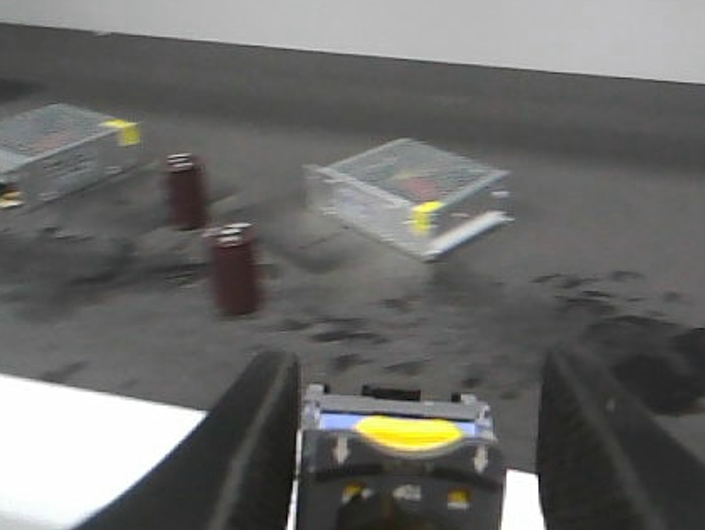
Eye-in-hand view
**Question:** Which has the lower depth value, point column 47, row 394 or point column 339, row 507?
**Answer:** Point column 339, row 507

**Question:** How far off is point column 551, row 396 from point column 47, row 394?
**Answer:** About 374mm

**Question:** Is it the case that point column 27, row 345 lies farther from the camera than point column 551, row 396? True or false?
**Answer:** True

**Question:** Let me know the depth of point column 409, row 483.
**Answer:** About 111mm

